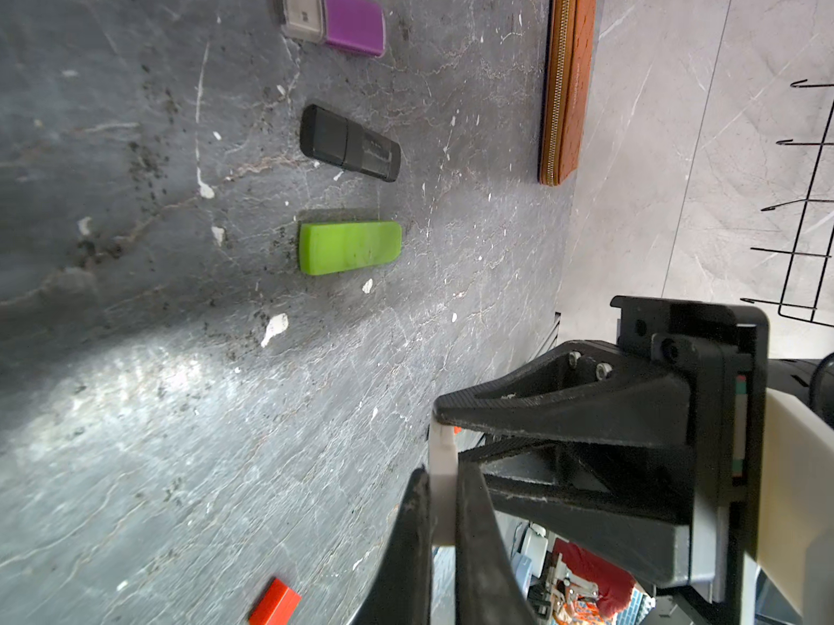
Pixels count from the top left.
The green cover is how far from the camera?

14.2 cm.

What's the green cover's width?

1.8 cm.

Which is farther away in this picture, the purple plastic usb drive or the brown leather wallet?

The brown leather wallet.

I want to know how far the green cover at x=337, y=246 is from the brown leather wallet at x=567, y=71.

32.2 cm.

